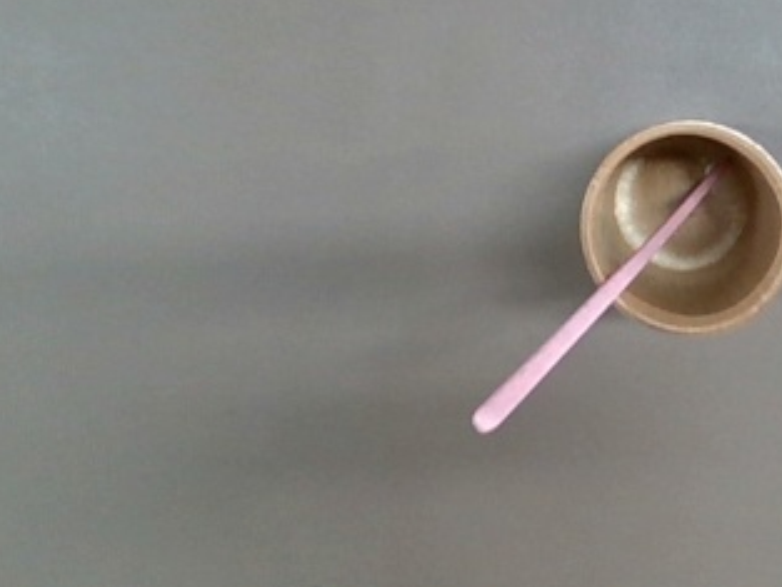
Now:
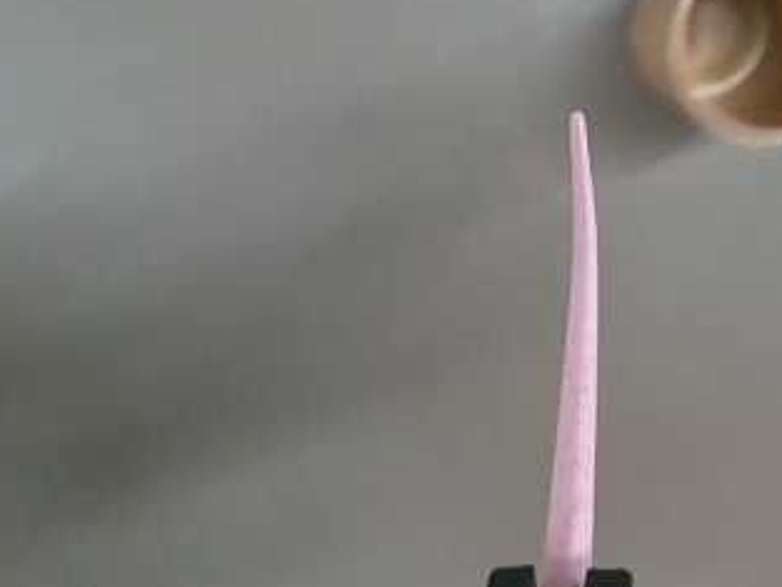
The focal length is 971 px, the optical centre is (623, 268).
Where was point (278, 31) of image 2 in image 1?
[107, 1]
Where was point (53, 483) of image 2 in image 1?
out of view
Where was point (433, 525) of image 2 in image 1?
[97, 555]
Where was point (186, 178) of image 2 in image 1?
out of view
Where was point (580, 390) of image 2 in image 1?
moved
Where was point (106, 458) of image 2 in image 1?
out of view
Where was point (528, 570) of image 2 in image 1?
on the gripper
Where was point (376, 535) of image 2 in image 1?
[35, 543]
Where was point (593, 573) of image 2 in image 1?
on the gripper
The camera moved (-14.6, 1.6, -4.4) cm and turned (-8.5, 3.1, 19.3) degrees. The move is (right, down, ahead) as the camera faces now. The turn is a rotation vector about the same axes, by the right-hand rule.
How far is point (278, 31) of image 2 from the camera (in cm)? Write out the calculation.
Same point in image 1: (107, 1)
Lens distortion: small
With the camera's turn undone = (107, 1) rotated by (8.5, -3.1, -19.3) degrees = (-74, 43)
Parallax in x = -74 - 278 = -352 px
Pixels from centre = -74 - 623 = -697 px
Depth = (focal length · move right - pixels from centre · move ahead) / parallax = (971 · (-14.6) - (-697) · (-4.4)) / (-352) = (-14176.6 - 3066.8) / (-352) = -17243.4 / (-352) = 49.0 cm
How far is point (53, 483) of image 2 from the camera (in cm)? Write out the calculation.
Same point in image 1: out of view, so can't triangulate
Estimated depth ≈ 54.2 cm
